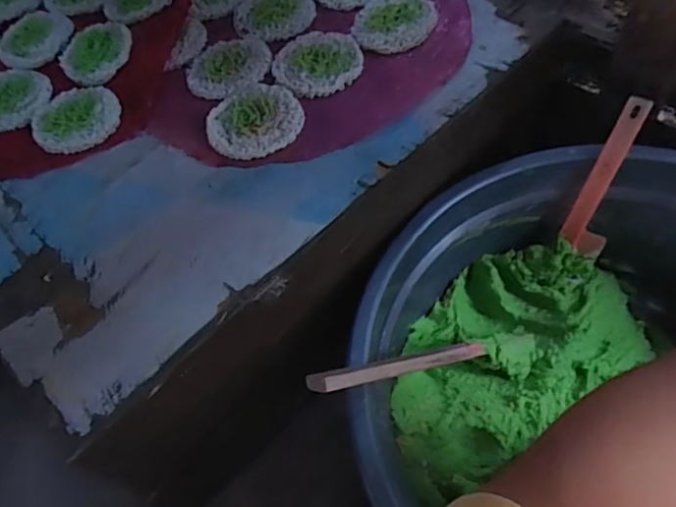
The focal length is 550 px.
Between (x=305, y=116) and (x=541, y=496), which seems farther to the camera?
(x=305, y=116)

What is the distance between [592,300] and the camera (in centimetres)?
53.4

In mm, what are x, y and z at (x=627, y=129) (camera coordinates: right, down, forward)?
(239, -103, 465)

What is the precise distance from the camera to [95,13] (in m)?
0.552

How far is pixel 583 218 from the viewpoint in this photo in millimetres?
519

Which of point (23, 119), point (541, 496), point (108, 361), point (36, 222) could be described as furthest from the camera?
point (23, 119)

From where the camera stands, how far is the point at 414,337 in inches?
20.55

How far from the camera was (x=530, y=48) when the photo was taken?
0.478 m

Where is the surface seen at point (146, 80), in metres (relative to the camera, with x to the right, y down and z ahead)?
(-0.174, -0.158, 0.501)

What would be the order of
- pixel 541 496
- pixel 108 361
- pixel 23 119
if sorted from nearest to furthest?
pixel 541 496, pixel 108 361, pixel 23 119

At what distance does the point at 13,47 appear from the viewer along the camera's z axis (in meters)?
0.540

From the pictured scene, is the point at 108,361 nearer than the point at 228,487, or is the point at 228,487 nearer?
the point at 108,361

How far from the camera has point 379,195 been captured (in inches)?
16.84

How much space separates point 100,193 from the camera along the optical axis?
0.441 meters

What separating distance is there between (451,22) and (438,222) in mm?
186

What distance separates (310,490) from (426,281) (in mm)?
220

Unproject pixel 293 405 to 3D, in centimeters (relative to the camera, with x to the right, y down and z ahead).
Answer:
(-4.1, 13.9, 50.5)

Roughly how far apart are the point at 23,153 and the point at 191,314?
0.728 ft

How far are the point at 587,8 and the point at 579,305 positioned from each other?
0.348m

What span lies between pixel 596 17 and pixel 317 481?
57.7 cm

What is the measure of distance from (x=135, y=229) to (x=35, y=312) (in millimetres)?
91

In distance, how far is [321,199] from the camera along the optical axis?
0.413 meters

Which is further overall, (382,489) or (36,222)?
(36,222)
